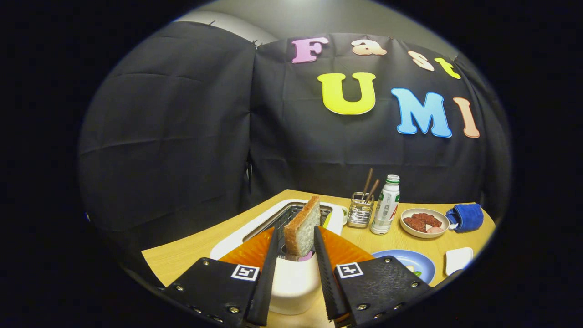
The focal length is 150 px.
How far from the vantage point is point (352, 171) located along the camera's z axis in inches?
27.13

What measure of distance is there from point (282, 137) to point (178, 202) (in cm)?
67.9

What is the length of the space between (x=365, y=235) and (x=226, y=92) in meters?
1.01

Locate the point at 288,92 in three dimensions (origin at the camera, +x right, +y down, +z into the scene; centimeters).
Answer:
(-4.2, -52.0, 75.9)

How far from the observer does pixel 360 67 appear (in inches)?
23.32

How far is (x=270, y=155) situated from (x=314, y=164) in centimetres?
26.9

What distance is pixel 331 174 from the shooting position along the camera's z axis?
28.72 inches

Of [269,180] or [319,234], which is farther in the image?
[269,180]

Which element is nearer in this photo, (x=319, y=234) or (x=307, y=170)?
(x=319, y=234)

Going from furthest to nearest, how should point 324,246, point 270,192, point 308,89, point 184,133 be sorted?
1. point 270,192
2. point 308,89
3. point 184,133
4. point 324,246

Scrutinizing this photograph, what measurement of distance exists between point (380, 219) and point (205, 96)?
967mm

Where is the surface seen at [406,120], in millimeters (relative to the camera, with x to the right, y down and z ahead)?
(552, -282, 555)

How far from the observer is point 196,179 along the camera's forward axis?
618 millimetres

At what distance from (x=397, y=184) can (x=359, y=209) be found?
155 mm

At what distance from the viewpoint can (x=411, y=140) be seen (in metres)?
0.56

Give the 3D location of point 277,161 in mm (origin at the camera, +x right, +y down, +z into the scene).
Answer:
(-106, -53, 843)

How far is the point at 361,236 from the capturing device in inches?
14.89

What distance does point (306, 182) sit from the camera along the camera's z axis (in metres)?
0.79

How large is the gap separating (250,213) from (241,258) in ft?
1.60

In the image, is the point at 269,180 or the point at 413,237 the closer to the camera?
the point at 413,237

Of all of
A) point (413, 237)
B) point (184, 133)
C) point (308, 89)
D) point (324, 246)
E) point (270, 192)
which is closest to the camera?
point (324, 246)

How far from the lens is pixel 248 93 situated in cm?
82.0

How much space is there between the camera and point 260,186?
0.92 metres
